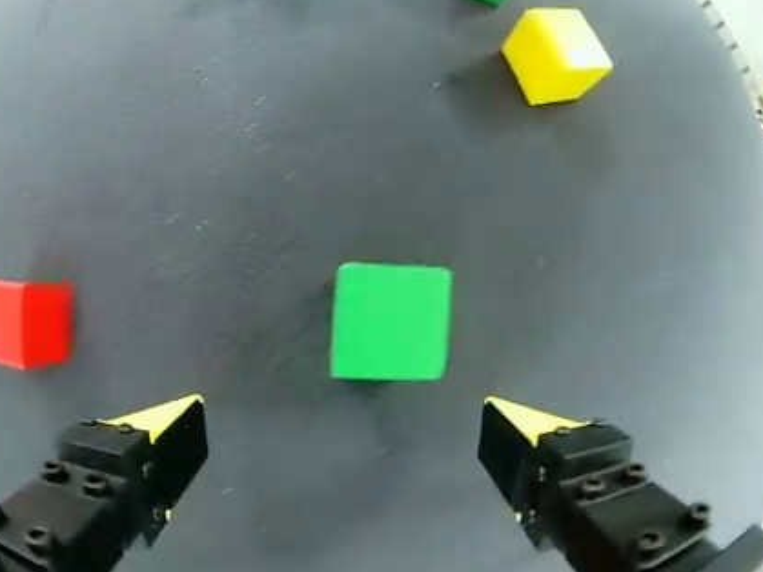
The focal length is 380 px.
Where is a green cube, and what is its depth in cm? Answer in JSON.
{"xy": [390, 308], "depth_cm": 9.9}
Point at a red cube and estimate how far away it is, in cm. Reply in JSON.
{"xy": [22, 317], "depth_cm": 9.7}
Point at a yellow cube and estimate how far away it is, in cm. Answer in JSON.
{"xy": [552, 50], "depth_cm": 11.0}
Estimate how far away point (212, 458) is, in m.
0.121
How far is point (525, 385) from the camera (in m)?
0.126
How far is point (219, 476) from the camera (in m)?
0.121
